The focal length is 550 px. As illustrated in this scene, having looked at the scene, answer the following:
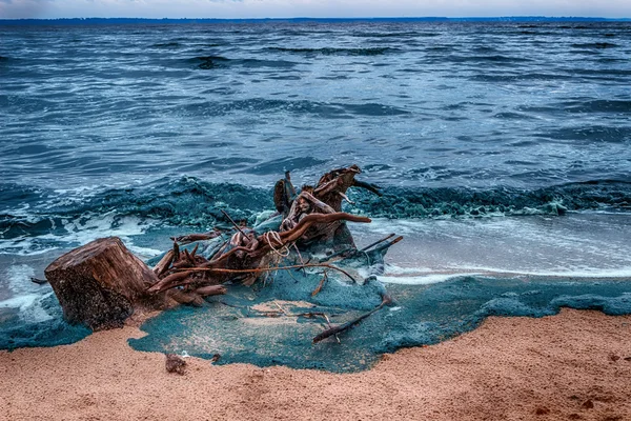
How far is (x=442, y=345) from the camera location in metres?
3.12

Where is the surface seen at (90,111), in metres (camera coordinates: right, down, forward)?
(-6.06, -2.68, 14.73)

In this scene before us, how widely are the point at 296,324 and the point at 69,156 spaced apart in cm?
808

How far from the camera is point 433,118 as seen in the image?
1299cm

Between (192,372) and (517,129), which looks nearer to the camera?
(192,372)

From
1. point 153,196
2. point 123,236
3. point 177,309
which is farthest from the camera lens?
point 153,196

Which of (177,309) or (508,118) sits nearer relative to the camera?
(177,309)

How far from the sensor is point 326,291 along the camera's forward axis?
12.6ft

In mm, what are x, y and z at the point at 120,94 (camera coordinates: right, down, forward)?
(-6223, -3707, 17422)

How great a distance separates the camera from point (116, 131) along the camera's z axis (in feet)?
40.6

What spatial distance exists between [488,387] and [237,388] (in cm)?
121

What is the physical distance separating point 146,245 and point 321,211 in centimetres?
230

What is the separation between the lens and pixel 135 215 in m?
6.60

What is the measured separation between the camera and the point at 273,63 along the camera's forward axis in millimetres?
26891

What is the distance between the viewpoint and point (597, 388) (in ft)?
8.42

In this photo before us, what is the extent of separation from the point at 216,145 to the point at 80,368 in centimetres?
811

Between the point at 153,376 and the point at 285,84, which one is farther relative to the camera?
the point at 285,84

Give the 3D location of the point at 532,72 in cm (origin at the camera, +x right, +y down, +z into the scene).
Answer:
(885, -563, 2225)

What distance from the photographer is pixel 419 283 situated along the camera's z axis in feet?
13.7

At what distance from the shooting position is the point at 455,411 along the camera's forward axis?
2422 mm

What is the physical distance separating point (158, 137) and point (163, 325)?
887cm

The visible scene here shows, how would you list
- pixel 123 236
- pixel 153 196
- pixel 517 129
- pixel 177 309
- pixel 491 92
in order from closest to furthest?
pixel 177 309
pixel 123 236
pixel 153 196
pixel 517 129
pixel 491 92

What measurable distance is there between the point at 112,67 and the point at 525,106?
62.8 feet
